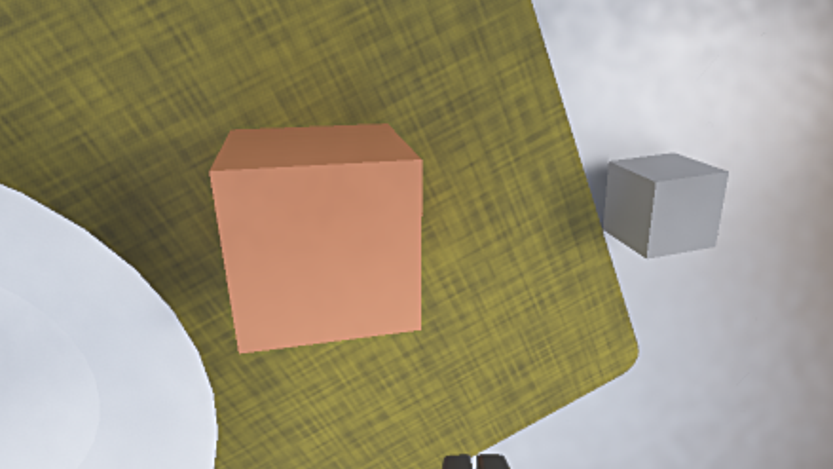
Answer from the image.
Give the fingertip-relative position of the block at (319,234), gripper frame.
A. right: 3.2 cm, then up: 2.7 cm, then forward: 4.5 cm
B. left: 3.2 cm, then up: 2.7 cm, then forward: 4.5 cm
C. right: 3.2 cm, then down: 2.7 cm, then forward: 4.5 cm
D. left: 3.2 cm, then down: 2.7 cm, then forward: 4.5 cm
B. left: 3.2 cm, then up: 2.7 cm, then forward: 4.5 cm
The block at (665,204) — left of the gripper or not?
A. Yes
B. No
B. No
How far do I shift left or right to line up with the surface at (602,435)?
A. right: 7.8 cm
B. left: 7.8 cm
A. right: 7.8 cm
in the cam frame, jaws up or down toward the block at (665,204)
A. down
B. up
B. up
